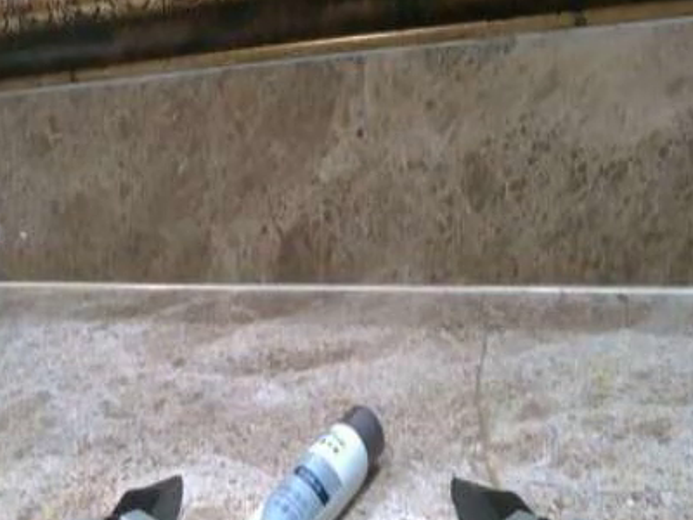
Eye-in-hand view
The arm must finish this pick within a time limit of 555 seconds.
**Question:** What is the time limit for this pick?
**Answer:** 555 seconds

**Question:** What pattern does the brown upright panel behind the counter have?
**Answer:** It has a mottled, stone-like pattern with darker brown specks and blotches.

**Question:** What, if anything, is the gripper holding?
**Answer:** The gripper is open and isn't holding anything.

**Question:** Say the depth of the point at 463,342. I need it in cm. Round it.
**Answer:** It's about 34cm away.

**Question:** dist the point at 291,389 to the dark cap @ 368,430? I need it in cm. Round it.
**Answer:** That's roughly 7cm.

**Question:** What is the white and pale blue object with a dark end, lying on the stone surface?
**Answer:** A bottle

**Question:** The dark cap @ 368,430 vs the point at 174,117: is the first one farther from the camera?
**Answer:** no

